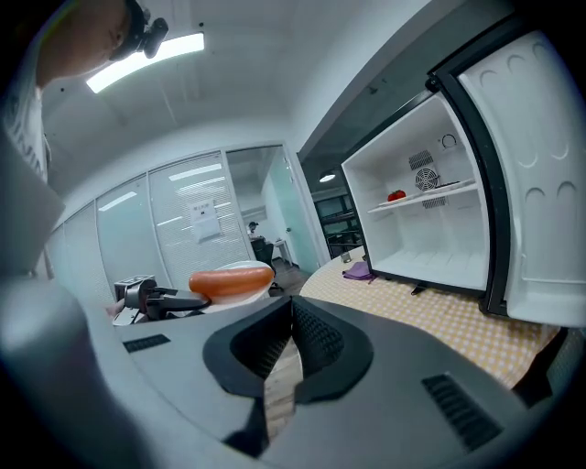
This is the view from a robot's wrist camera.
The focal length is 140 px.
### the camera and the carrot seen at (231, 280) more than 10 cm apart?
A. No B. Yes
B. Yes

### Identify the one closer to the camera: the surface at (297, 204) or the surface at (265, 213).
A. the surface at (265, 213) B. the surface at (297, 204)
B. the surface at (297, 204)

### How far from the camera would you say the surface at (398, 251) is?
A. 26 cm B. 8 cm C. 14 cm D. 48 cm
D. 48 cm

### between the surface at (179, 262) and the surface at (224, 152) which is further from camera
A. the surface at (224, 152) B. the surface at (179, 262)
A. the surface at (224, 152)

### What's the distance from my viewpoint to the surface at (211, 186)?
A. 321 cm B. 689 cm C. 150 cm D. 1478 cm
C. 150 cm

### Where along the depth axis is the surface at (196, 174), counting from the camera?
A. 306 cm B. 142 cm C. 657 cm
B. 142 cm

